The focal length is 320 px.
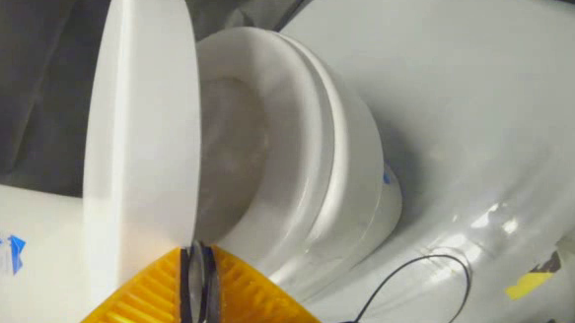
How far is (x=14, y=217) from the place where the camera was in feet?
1.262

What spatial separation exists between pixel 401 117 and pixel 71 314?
0.740 metres

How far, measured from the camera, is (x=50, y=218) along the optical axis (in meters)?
0.444

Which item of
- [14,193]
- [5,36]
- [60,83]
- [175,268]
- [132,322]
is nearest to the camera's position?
[132,322]

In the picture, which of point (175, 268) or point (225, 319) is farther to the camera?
point (175, 268)

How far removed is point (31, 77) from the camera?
2.186 ft

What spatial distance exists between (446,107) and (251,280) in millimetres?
615

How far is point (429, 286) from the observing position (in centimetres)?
51.0

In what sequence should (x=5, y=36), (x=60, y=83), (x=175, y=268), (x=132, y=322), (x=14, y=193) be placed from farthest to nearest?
(x=60, y=83), (x=5, y=36), (x=14, y=193), (x=175, y=268), (x=132, y=322)

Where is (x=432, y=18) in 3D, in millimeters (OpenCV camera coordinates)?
(385, -367, 640)

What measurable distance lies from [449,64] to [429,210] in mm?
344

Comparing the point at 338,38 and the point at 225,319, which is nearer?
the point at 225,319

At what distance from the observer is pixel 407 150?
636mm

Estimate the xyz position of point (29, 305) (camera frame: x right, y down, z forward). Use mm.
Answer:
(-337, 263, 296)

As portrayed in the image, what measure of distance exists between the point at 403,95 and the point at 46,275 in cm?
79.2

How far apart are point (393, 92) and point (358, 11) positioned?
0.333 m

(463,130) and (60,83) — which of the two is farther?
(60,83)

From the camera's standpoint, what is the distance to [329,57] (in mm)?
855

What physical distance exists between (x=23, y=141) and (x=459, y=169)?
3.996 feet

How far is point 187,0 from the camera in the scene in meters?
0.843

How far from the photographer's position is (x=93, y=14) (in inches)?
26.63

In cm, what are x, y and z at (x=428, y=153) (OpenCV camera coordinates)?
(29.3, -1.0, 60.4)

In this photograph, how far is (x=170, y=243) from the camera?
0.431ft
